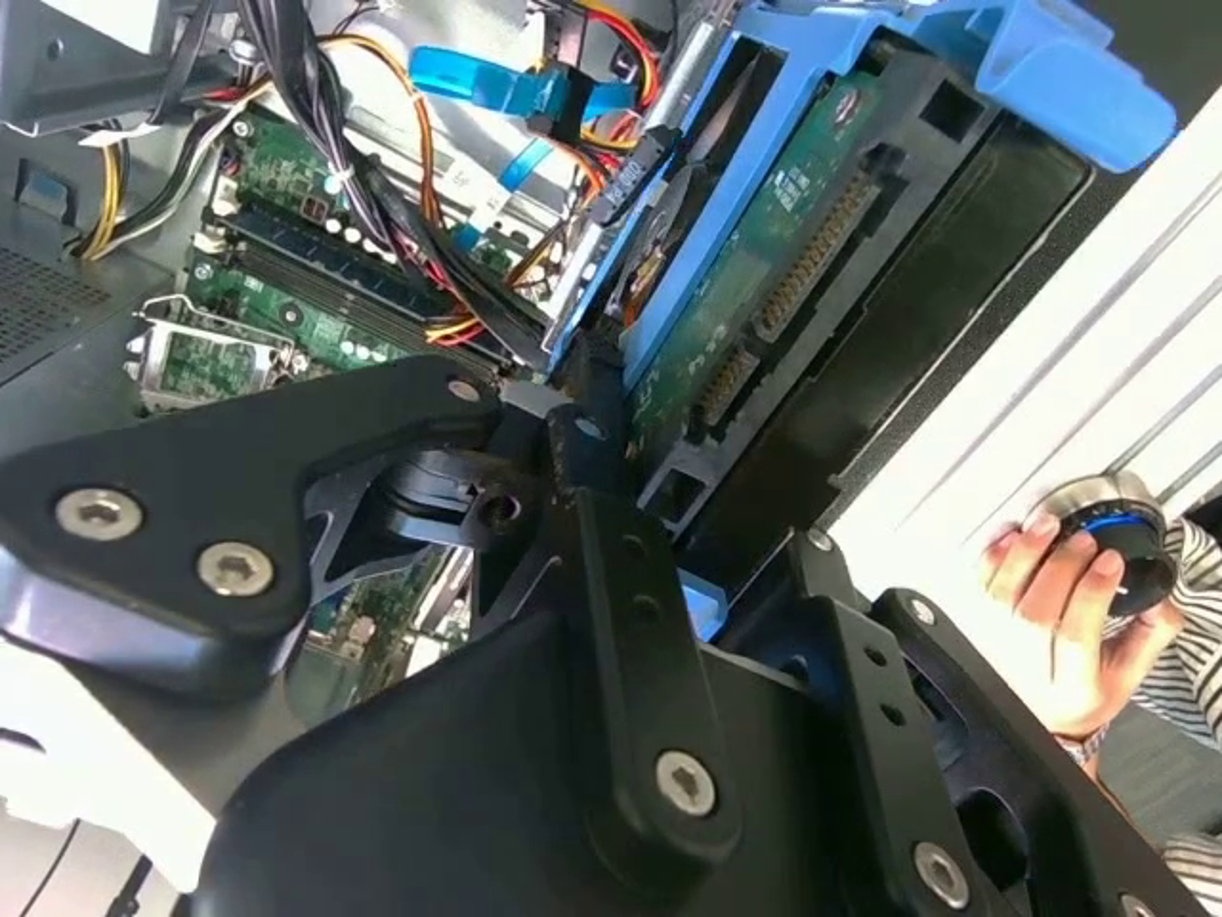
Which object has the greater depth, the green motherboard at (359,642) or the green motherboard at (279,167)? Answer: The green motherboard at (359,642)
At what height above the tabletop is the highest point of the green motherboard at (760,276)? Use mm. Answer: 253 mm
